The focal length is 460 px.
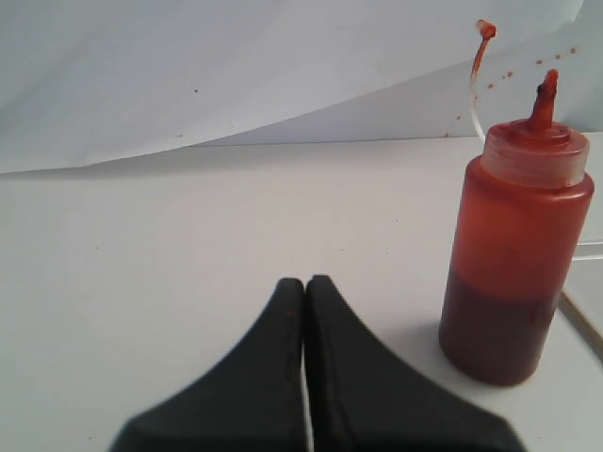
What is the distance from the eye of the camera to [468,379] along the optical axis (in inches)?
12.16

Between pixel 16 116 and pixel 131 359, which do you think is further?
pixel 16 116

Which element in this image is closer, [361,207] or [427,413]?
[427,413]

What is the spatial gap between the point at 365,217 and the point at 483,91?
29.5 centimetres

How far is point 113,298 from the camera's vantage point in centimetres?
39.2

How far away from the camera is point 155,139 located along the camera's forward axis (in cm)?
60.5

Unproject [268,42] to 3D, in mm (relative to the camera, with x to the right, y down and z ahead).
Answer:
(-37, -194, 557)

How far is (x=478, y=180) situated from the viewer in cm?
24.8

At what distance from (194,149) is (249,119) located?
0.356 feet

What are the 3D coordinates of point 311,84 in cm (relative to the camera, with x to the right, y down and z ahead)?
(1.5, -15.3, 58.8)

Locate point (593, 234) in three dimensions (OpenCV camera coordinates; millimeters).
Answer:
(284, 28, 454)

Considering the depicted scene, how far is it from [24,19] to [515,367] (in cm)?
59.5

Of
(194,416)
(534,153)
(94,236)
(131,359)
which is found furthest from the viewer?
(94,236)

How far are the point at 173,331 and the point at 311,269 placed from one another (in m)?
0.13

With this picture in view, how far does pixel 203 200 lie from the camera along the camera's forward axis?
533mm

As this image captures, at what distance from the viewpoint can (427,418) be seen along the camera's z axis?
0.201 ft

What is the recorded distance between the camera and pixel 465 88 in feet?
2.10

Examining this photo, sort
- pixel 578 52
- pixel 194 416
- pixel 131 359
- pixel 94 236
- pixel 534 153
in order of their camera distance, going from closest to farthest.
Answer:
pixel 194 416, pixel 534 153, pixel 131 359, pixel 94 236, pixel 578 52

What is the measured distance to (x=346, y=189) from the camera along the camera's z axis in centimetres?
54.5

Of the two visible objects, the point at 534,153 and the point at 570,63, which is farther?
the point at 570,63

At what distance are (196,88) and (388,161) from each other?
0.26 metres

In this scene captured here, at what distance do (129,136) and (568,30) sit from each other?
1.907 ft

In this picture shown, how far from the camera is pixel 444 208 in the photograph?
500 millimetres
